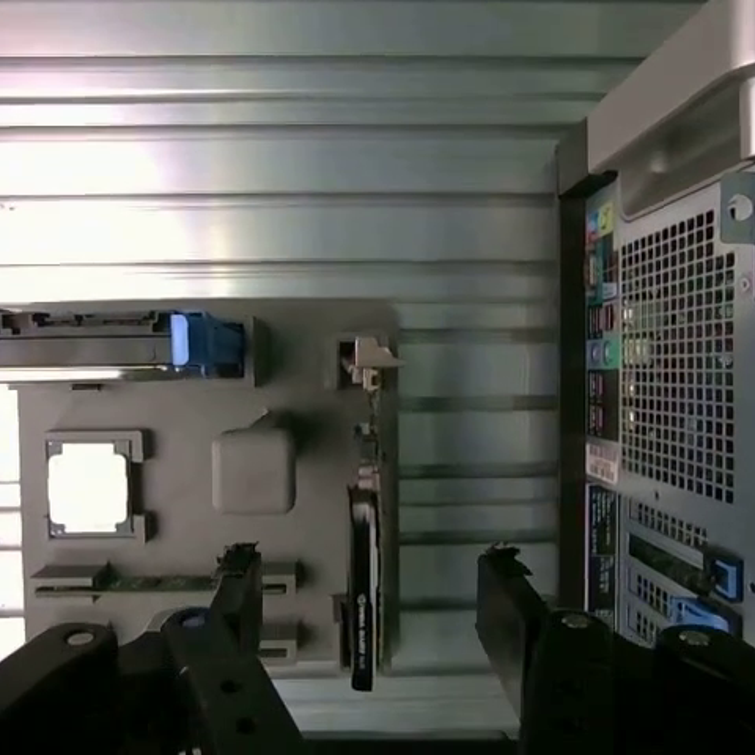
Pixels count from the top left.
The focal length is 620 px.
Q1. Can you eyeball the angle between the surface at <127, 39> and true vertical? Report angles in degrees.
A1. 90°

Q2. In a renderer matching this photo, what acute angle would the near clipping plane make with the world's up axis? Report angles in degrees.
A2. 86°

